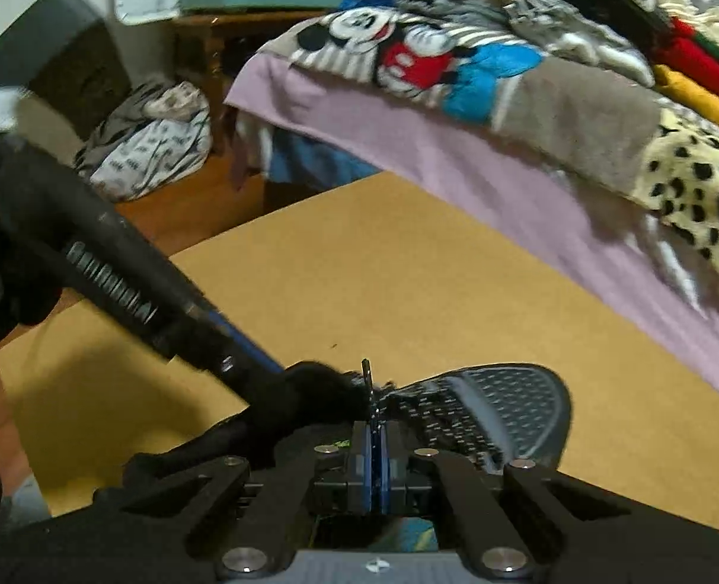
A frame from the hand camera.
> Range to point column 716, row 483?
roughly 26.2 centimetres
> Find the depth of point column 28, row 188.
roughly 9.7 centimetres
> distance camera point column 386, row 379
roughly 31.5 centimetres
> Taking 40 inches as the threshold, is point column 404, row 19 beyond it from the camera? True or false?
false
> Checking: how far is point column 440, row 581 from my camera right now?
roughly 4.8 centimetres
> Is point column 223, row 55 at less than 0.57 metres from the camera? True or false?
false
